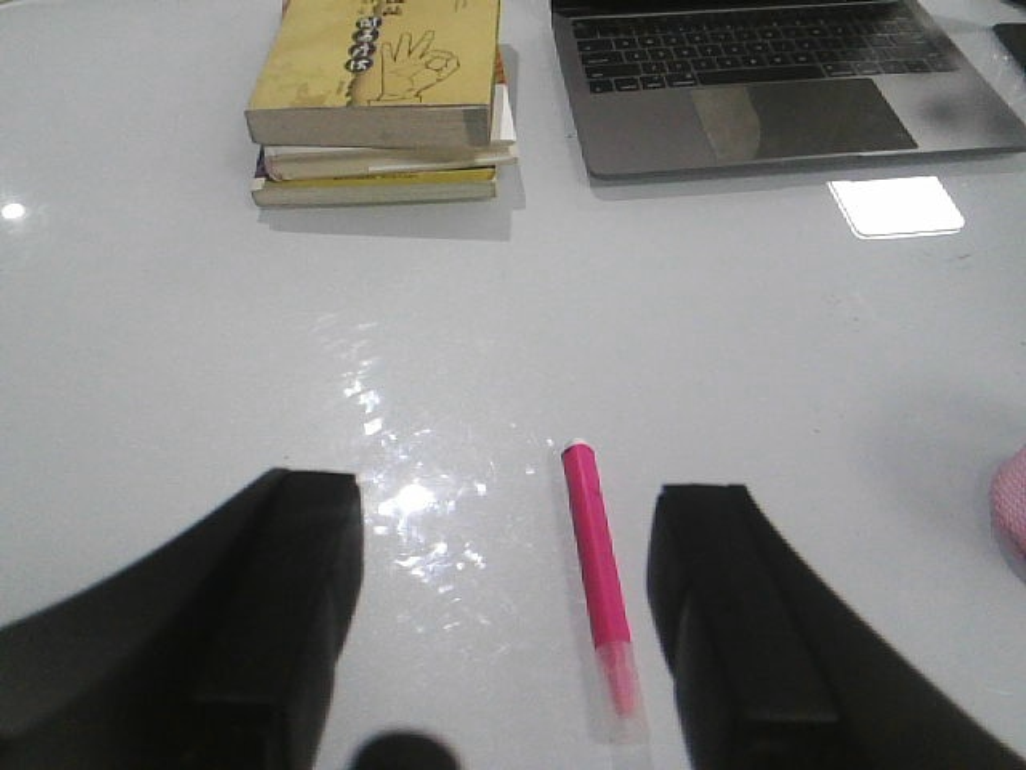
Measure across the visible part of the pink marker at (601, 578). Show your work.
Physical size ≈ 12.5 cm
Opposite edges: (577, 440), (629, 738)
Size in the image = √((629 - 577)² + (738 - 440)²) = 303 px
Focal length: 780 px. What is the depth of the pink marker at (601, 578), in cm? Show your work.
Depth = focal length × physical size / size in the image = 780 × 12.5 / 303 = 32.2 cm
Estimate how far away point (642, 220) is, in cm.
49.2
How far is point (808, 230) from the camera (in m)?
0.48
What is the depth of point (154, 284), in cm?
45.9
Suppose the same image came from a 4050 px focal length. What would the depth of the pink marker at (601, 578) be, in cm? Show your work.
Depth = focal length × physical size / size in the image = 4050 × 12.5 / 303 = 167.1 cm
